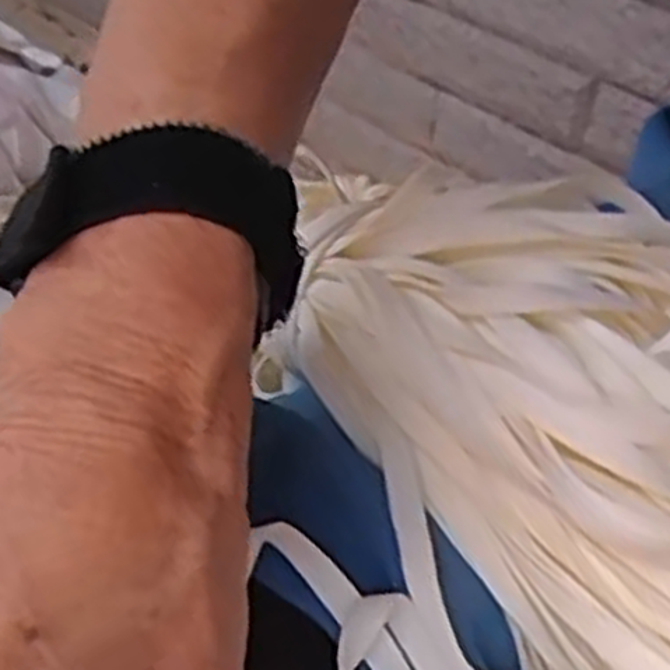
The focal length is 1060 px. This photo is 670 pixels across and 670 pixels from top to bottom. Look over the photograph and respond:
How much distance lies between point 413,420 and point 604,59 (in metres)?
0.495

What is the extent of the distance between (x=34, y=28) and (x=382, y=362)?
1.053m

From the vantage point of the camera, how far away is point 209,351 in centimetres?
19.0

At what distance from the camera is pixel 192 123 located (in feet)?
0.676

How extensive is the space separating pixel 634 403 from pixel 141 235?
0.138m

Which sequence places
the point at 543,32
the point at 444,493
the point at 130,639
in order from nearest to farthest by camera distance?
the point at 130,639 < the point at 444,493 < the point at 543,32

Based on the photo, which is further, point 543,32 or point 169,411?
point 543,32

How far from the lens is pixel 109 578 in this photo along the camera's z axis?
0.168 metres

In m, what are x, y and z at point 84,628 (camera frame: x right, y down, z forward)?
(-0.039, 0.045, 0.163)

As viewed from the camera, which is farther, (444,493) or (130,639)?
(444,493)

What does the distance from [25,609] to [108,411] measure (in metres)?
0.036

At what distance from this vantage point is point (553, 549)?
0.901 feet

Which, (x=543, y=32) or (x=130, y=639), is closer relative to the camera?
(x=130, y=639)

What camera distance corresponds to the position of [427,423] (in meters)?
0.285

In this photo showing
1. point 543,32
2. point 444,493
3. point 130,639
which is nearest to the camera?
point 130,639

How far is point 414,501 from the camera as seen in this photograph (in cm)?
27.1

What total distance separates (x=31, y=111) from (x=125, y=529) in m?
0.741

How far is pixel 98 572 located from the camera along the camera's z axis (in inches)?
6.59

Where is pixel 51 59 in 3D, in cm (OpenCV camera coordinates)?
(-29.9, -29.0, 109.8)

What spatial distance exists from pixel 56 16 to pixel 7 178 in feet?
1.514

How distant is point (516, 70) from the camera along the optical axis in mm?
761

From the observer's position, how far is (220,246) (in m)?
0.196

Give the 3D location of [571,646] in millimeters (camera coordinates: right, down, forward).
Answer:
(59, 79, 274)
